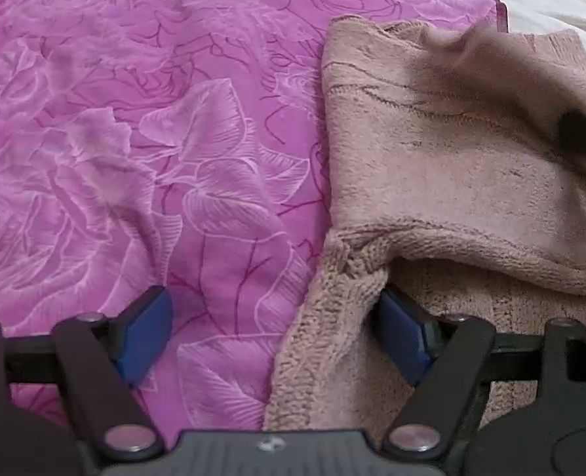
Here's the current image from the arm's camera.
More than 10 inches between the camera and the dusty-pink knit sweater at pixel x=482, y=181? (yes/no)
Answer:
No
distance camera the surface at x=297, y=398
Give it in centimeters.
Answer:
13.2
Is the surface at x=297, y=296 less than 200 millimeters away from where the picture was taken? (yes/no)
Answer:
Yes
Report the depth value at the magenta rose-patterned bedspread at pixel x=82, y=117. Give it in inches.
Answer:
8.1
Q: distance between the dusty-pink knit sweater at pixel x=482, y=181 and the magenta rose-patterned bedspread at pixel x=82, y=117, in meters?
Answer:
0.180
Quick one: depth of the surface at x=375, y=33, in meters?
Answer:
0.259
